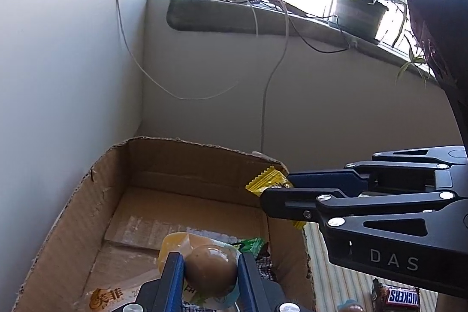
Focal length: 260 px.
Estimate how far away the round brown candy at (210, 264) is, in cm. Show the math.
Real span ~ 2.5 cm
Edges: (210, 244), (210, 297)
Apparent span = 297 - 244 = 53 px
Depth = focal length * real span / apparent span = 260 * 2.5 / 53 = 12.3 cm
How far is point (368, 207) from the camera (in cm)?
9.8
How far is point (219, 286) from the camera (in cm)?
11.6
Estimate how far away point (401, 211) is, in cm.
8.9
